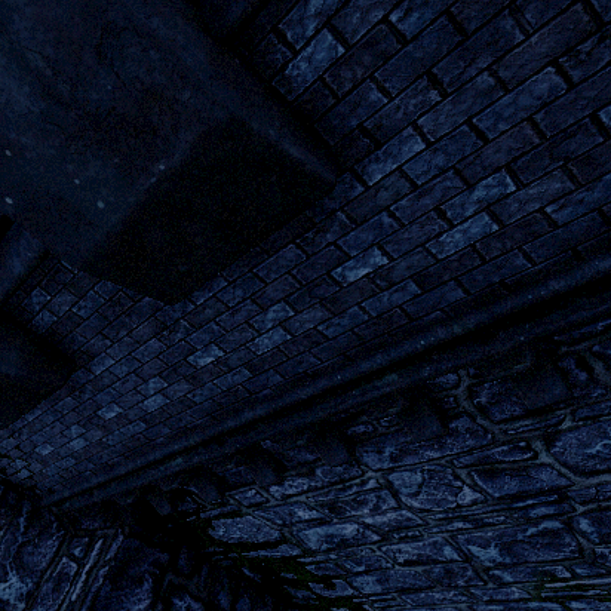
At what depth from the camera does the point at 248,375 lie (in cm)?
375

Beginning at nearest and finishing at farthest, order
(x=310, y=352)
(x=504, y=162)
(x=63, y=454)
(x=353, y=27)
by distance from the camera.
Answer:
(x=353, y=27), (x=504, y=162), (x=310, y=352), (x=63, y=454)

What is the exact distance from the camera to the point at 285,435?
4416 millimetres

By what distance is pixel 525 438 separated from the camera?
4.50 meters

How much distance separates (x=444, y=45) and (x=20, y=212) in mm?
2183

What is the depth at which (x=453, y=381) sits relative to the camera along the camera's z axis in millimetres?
4159

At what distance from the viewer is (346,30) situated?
6.48 feet

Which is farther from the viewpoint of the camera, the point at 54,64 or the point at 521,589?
the point at 521,589

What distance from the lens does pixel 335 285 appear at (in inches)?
117

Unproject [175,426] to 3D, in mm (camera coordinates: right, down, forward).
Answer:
(-1223, 1100, 4449)

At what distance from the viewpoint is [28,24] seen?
5.30 feet

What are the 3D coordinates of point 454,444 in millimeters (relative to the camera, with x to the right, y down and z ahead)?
(1328, 1232, 4732)

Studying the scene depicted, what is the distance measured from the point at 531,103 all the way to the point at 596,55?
0.27m

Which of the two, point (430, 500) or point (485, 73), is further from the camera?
point (430, 500)

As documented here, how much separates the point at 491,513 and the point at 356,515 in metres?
1.47

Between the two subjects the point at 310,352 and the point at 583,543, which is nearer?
the point at 310,352

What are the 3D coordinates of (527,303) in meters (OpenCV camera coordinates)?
(1.19, -0.03, 2.78)

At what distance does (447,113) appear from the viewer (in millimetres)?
2174

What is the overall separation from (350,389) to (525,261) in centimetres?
169

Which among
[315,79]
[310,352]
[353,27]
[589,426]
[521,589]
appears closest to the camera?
[353,27]

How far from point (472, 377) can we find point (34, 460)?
16.3 feet

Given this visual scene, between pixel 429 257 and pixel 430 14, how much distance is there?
4.11 feet

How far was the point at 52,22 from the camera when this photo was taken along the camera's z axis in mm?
1602
